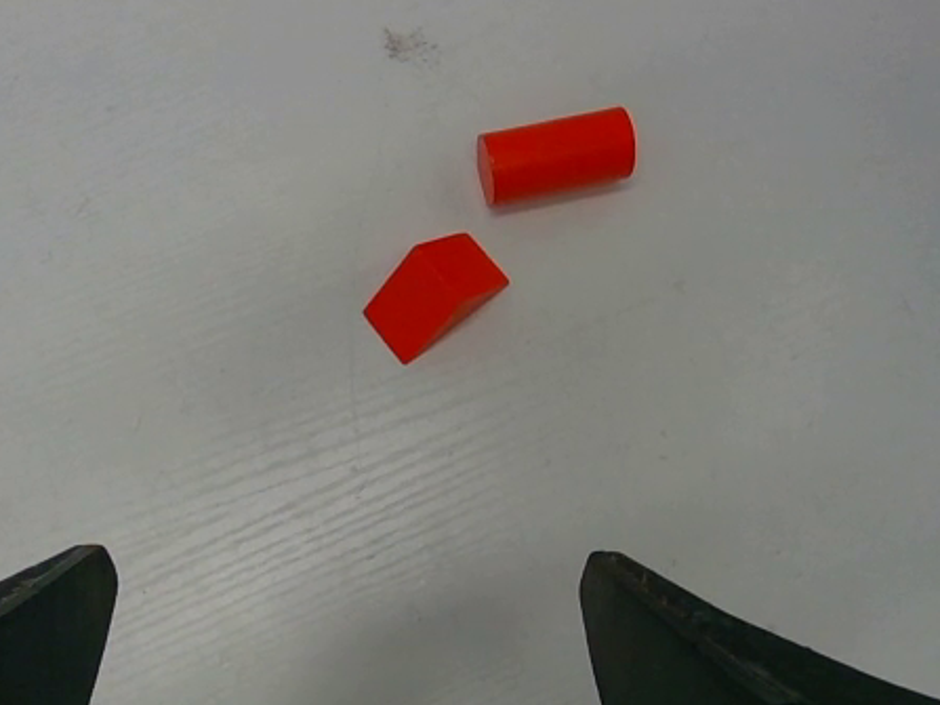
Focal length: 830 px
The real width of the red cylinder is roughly 0.024 m.
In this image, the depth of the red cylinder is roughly 0.274 m.
